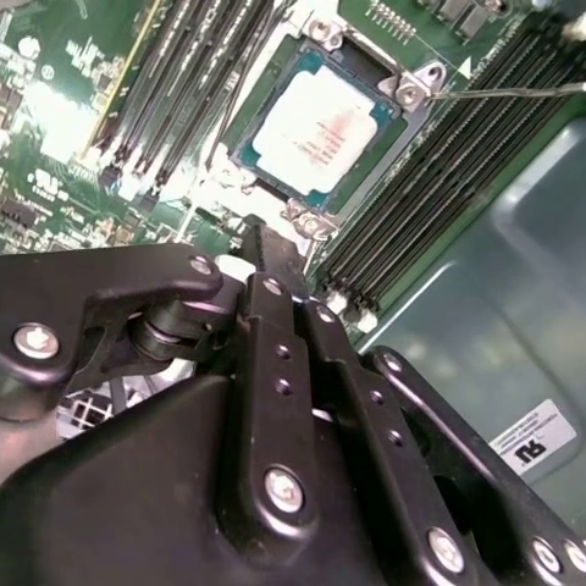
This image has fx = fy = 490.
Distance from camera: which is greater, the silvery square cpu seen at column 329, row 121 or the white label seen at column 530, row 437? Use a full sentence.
As for the silvery square cpu seen at column 329, row 121 and the white label seen at column 530, row 437, the farther away is the silvery square cpu.
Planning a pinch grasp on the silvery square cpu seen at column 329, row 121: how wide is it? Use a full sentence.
The silvery square cpu seen at column 329, row 121 is roughly 4.7cm across.
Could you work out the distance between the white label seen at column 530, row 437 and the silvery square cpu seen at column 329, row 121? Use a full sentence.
The white label seen at column 530, row 437 and the silvery square cpu seen at column 329, row 121 are 14.2cm apart.
